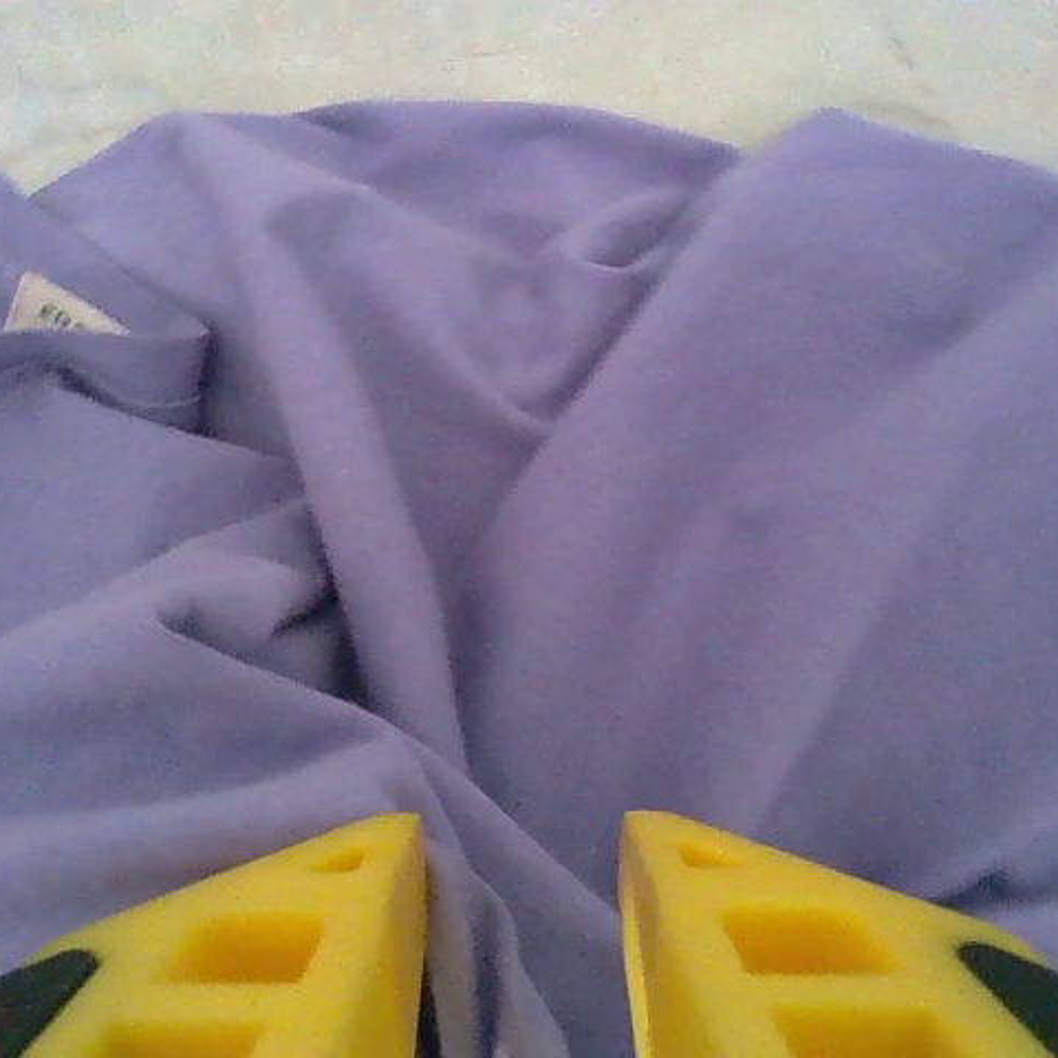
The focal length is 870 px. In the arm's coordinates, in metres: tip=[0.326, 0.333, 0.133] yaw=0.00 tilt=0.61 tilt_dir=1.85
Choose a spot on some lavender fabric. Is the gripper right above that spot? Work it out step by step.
Lavender fabric: pixel (534, 472)
Where the gripper would land: (593, 764)
Error right in the image ≈ -0.011 m
Error up in the image ≈ 0.056 m
Image right, in the arm's axes = (cos(yaw), sin(yaw)) = (cos(0.00), sin(0.00)) = (1.000, 0.000)
Image up, in the arm's axes = (-sin(yaw), cos(yaw)) = (0.000, 1.000)
Move = error right * image right + error up * image up = -0.011 * (1.000, 0.000) + 0.056 * (0.000, 1.000) = (-0.011, 0.056) m
Goal = tip + move = (0.326, 0.333) + (-0.011, 0.056) = (0.315, 0.389) m
Length of the move = sqrt((-0.011)^2 + 0.056^2) = 0.057 m
Lined up (within 0.02 m)? 0.057 >= 0.02, so no
